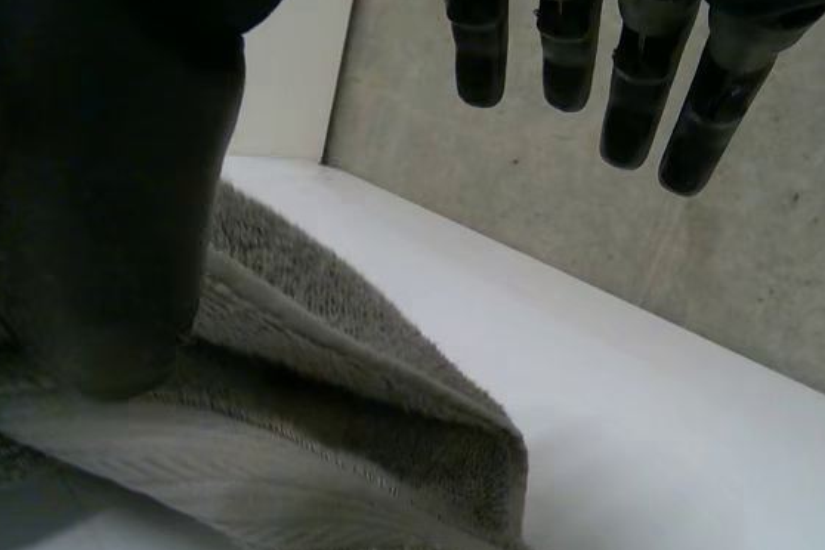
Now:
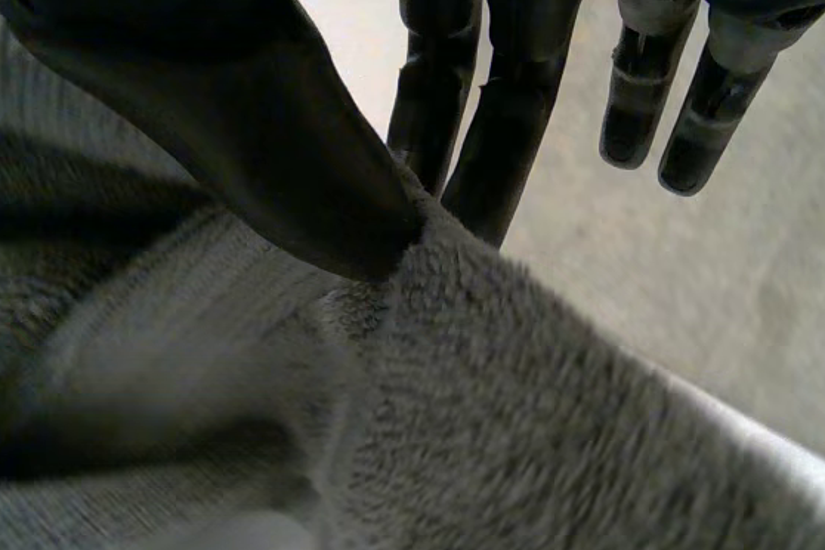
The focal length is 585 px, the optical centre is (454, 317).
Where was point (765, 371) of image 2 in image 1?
[694, 283]
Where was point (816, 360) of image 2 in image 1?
[740, 267]
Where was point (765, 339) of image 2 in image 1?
[693, 252]
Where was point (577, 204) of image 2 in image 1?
[510, 133]
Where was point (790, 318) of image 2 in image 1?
[715, 230]
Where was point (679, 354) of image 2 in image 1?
[615, 273]
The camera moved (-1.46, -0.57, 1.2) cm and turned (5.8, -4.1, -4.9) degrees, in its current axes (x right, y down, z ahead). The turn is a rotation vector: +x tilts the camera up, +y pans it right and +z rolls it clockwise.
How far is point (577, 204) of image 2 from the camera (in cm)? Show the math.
In image 1: (510, 133)
Lens distortion: small
With the camera's turn undone = (510, 133) rotated by (-5.8, 4.1, 4.9) degrees = (563, 202)
Parallax in x = 563 − 577 = -14 px
Pixels from centre = 563 − 454 = 109 px
Depth = (focal length × move right − pixels from centre × move ahead) ÷ parallax = (585 × (-1.46) − 109 × 1.2) ÷ (-14) = (-854.1 − 130.8) ÷ (-14) = -984.9 ÷ (-14) = 70.3 cm
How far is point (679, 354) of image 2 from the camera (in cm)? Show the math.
In image 1: (615, 273)
Lens distortion: small
With the camera's turn undone = (615, 273) rotated by (-5.8, 4.1, 4.9) degrees = (661, 348)
Parallax in x = 661 − 679 = -18 px
Pixels from centre = 661 − 454 = 207 px
Depth = (focal length × move right − pixels from centre × move ahead) ÷ parallax = (585 × (-1.46) − 207 × 1.2) ÷ (-18) = (-854.1 − 248.4) ÷ (-18) = -1102.5 ÷ (-18) = 61.2 cm
